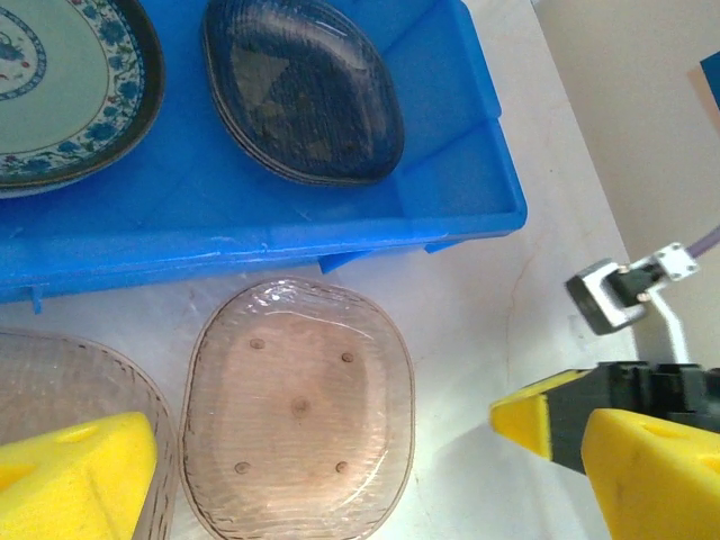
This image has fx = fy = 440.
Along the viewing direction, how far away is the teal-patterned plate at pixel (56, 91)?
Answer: around 21.0 centimetres
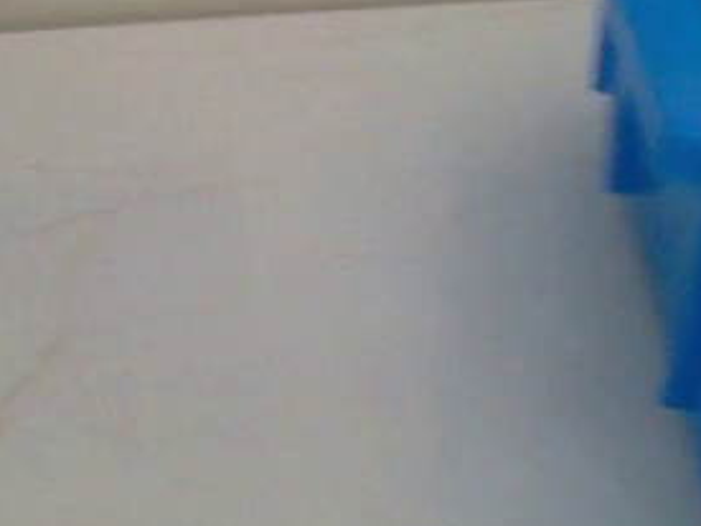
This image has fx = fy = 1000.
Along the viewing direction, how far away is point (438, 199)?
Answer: around 37.1 centimetres
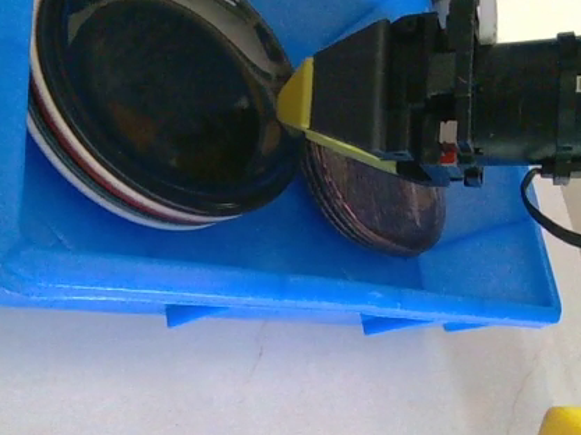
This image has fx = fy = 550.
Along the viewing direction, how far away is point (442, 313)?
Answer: around 27.5 centimetres
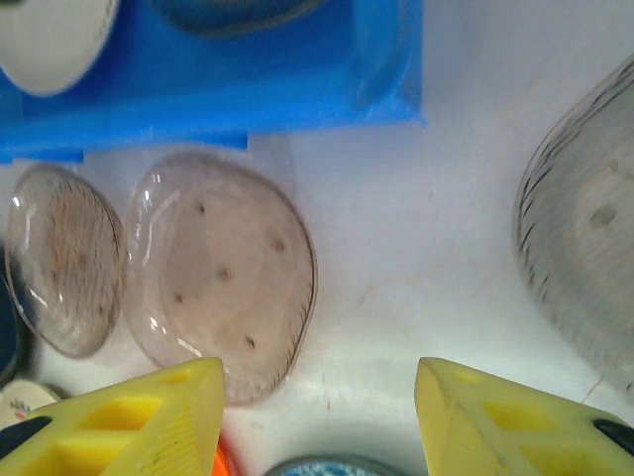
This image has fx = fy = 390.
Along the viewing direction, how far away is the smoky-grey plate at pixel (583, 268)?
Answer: around 15.9 centimetres
